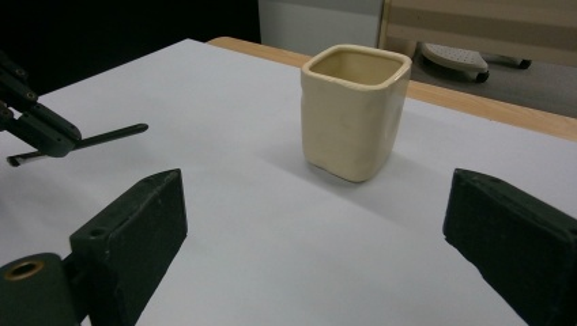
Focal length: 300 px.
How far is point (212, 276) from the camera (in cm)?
23.1
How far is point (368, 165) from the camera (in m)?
0.277
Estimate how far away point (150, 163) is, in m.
0.339
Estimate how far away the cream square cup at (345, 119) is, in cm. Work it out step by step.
Physical size ≈ 12.6 cm
Edge pixels: (334, 173), (360, 47)
Size in the image = sqrt((360 - 334)^2 + (173 - 47)^2) = 129 px
Distance = focal length * physical size / size in the image = 300 * 12.6 / 129 = 29.3 cm
